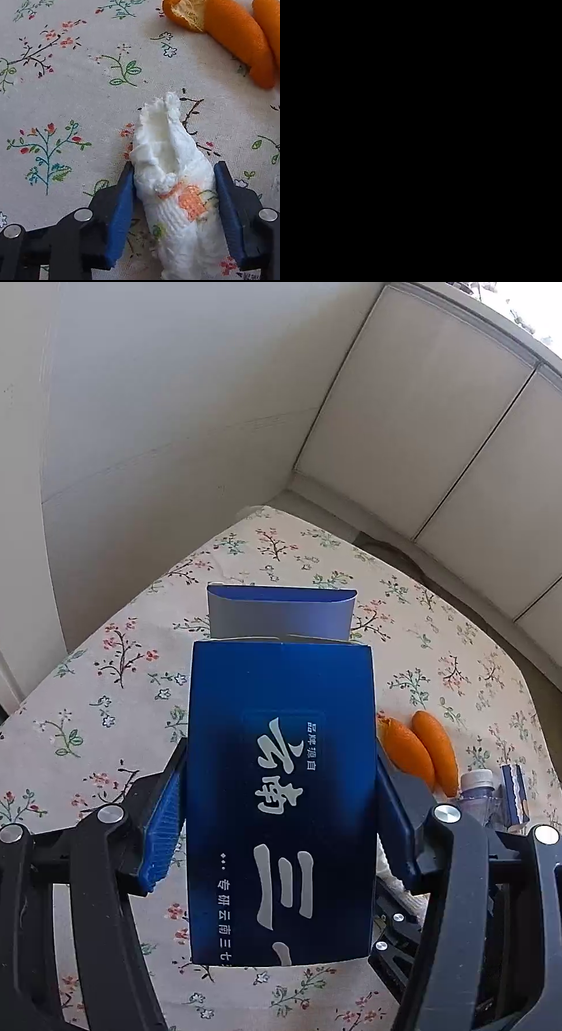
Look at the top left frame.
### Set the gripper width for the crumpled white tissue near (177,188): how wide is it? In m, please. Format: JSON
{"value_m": 0.034}

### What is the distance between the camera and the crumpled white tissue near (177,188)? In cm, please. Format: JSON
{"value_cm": 10.0}

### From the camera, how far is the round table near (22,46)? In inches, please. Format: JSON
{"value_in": 6.5}

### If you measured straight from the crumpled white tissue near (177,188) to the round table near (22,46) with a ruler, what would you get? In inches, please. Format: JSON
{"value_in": 6.5}

